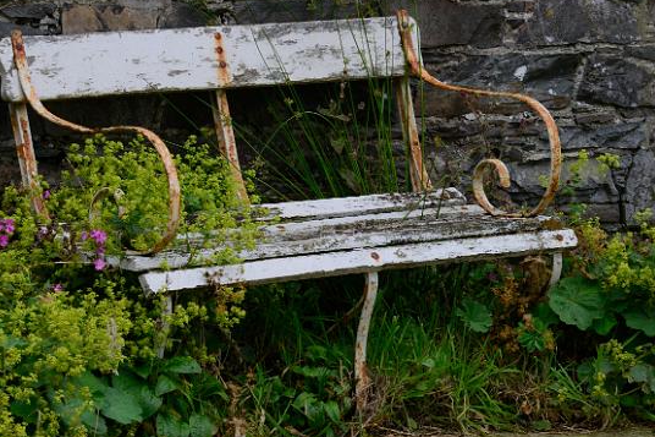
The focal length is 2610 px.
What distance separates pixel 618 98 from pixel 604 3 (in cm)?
36

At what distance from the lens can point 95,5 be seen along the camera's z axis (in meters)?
8.12

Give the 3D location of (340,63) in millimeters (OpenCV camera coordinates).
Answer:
(41, -500, 8406)

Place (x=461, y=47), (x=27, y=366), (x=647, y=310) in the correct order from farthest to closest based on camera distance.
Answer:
(x=461, y=47)
(x=647, y=310)
(x=27, y=366)

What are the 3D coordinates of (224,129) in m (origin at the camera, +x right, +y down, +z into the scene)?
(-0.32, -0.28, 8.09)

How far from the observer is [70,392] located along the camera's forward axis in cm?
569

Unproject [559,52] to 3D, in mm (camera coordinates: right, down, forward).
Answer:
(808, -580, 9103)

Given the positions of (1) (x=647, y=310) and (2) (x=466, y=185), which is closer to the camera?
(1) (x=647, y=310)

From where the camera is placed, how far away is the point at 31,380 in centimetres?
541

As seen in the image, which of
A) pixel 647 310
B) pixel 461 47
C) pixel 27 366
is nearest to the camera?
pixel 27 366

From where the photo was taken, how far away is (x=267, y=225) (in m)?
7.43

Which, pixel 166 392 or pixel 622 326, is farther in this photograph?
pixel 622 326

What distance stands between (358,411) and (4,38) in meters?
1.61

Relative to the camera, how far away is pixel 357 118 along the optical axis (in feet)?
28.7

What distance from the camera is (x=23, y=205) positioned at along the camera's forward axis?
7.28 meters

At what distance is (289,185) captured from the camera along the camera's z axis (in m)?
8.58

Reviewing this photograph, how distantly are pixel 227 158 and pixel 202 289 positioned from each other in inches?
58.7

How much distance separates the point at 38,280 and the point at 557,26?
278cm

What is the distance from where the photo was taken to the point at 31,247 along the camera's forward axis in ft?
23.8

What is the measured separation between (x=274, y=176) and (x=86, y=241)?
77.4 inches

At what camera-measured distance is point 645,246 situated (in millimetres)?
8251

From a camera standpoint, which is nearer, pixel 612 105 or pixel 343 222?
pixel 343 222

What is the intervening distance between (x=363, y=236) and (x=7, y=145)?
150 cm
